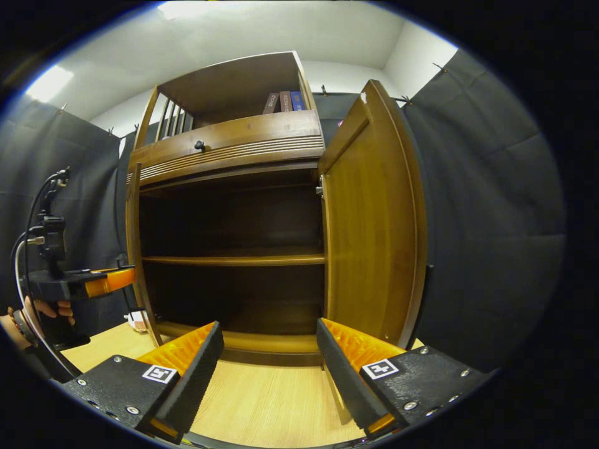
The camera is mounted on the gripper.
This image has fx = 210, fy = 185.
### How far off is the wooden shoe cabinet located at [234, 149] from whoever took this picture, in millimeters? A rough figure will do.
407

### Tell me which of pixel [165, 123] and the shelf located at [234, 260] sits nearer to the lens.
shelf located at [234, 260]

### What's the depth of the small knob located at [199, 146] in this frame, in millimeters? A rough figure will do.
389

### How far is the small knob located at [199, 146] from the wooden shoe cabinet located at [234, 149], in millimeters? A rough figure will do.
84

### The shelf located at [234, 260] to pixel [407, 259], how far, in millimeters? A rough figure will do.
362

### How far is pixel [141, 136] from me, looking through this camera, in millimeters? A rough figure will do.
448

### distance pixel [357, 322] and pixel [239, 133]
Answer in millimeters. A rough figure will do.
471

